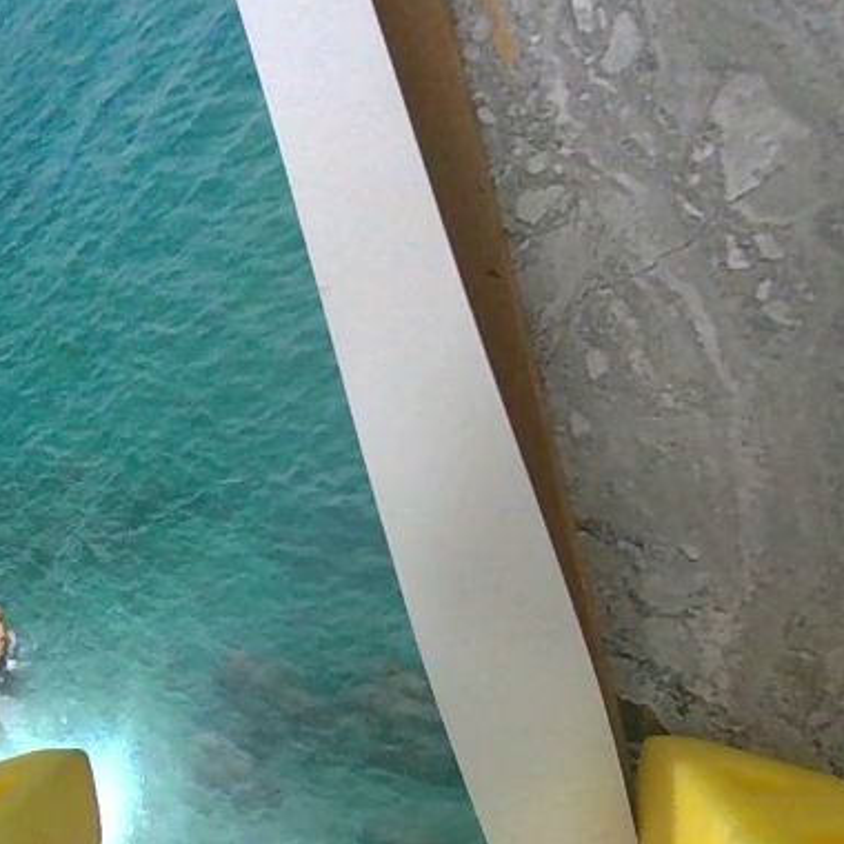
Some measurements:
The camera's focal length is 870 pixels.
sideways offset of the board near column 494, row 303 from fingertips: 14 mm right
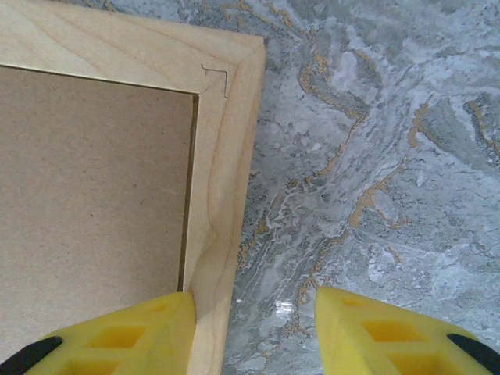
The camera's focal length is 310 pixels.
sideways offset of the small metal staple near column 226, row 81 from fingertips: 8 mm left
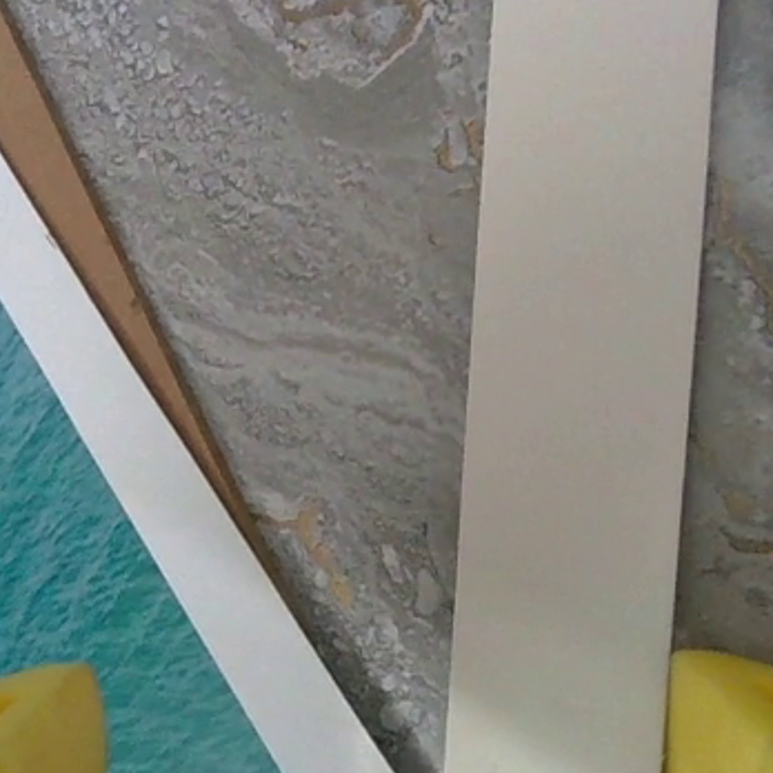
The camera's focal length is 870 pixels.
sideways offset of the mat strip near column 591, row 283 from fingertips: 24 mm right
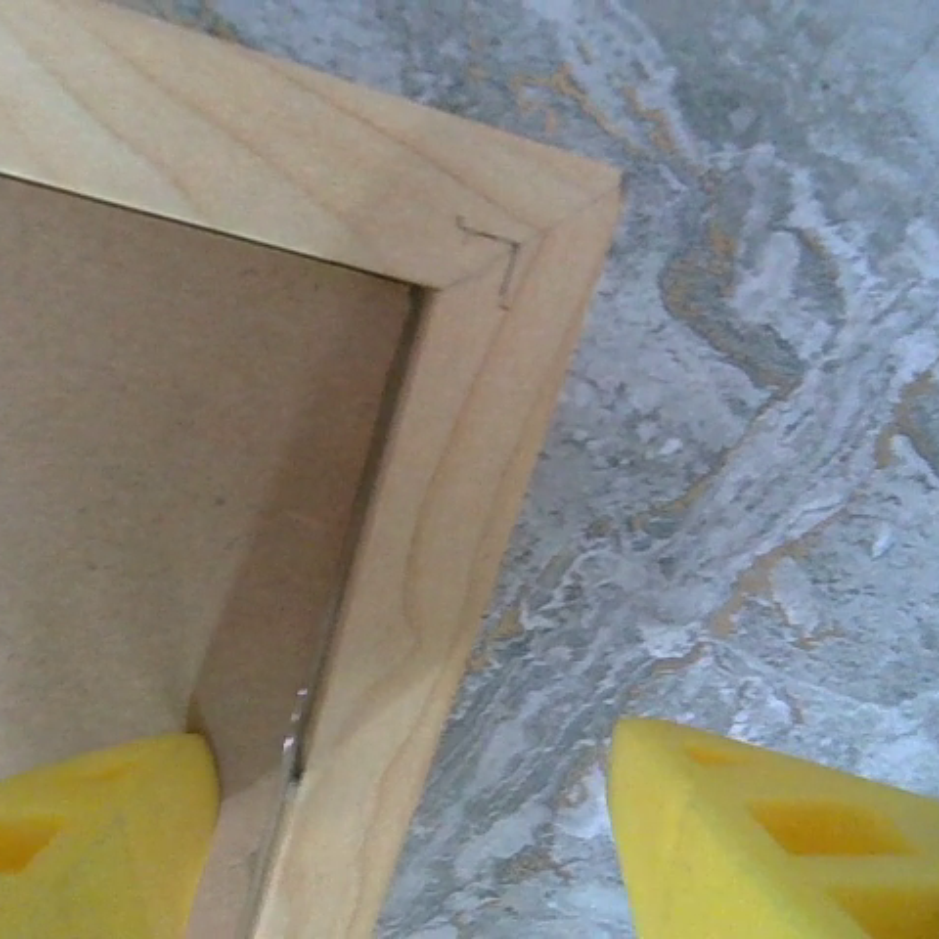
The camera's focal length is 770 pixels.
sideways offset of the board near column 24, row 431 from fingertips: 41 mm left
